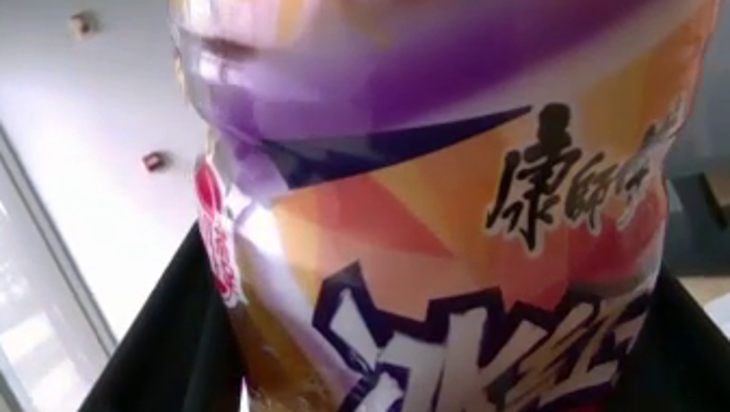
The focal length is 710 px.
What's the camera's distance to the surface at (720, 135) (centimetres)? Round it. Just the number. Answer: 79
Checking: how far is the surface at (484, 152) from my camera right now (centimetres)? Round it. Just the number. Answer: 7
Say the depth of the surface at (538, 163). Use centimetres. Round it. Just the number. Answer: 7
i need the depth for the surface at (520, 215)
Use centimetres. Round it. Just the number. Answer: 7
Please report the distance between the lens and the surface at (473, 44). Use centimetres. Round it. Just the number. Answer: 6
dist the surface at (520, 215) to the surface at (141, 57) (centimetres)? Round it. Just the number. Answer: 312
